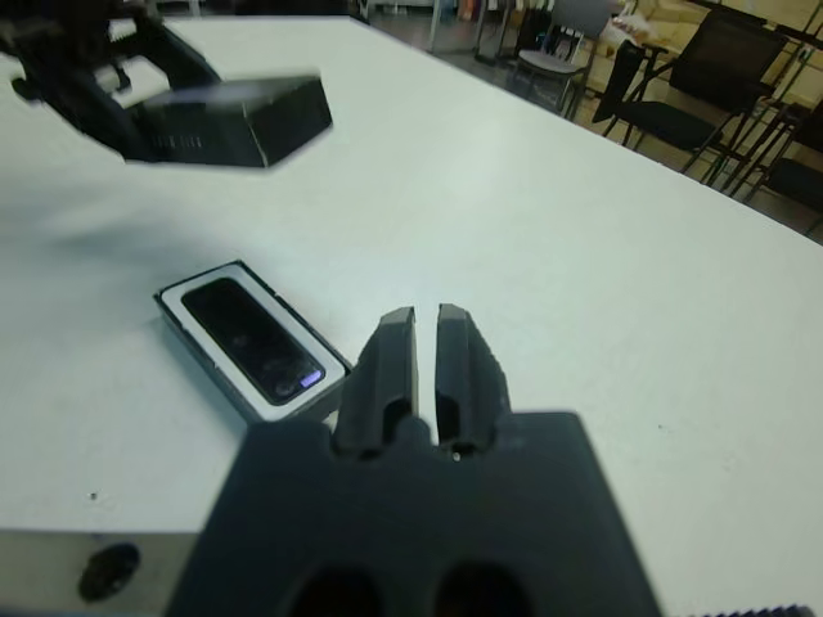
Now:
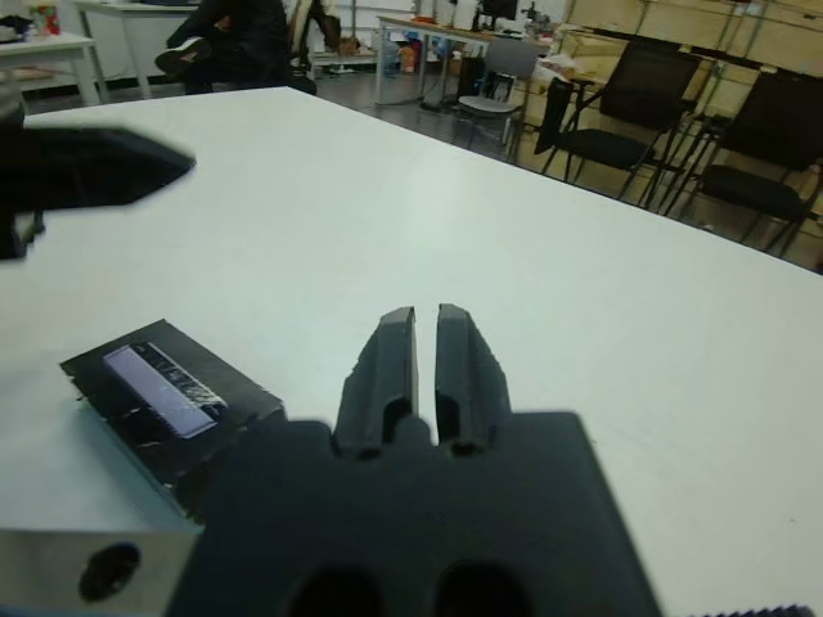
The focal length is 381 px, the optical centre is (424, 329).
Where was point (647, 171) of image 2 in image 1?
[710, 156]
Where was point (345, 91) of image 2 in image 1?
[398, 33]
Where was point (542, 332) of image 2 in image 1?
[613, 311]
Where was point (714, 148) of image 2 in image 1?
[786, 139]
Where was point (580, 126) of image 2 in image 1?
[646, 97]
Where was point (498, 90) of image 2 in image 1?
[559, 48]
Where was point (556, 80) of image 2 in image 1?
[627, 43]
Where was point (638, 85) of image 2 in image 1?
[715, 59]
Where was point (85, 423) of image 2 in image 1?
[173, 346]
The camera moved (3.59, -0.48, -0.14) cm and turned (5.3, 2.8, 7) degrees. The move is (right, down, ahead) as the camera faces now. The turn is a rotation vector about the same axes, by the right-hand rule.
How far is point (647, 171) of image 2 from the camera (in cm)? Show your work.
Same point in image 1: (710, 156)
Lens distortion: small
With the camera's turn undone = (710, 156) rotated by (-5.3, -2.8, -7) degrees = (652, 172)
Parallax in x = 652 - 647 = 5 px, too small to triangulate
Depth by eye ≈ 203.2 cm
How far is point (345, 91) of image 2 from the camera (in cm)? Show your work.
Same point in image 1: (398, 33)
Lens distortion: small
With the camera's turn undone = (398, 33) rotated by (-5.3, -2.8, -7) degrees = (350, 90)
Parallax in x = 350 - 345 = 5 px, too small to triangulate
Depth by eye ≈ 360.9 cm
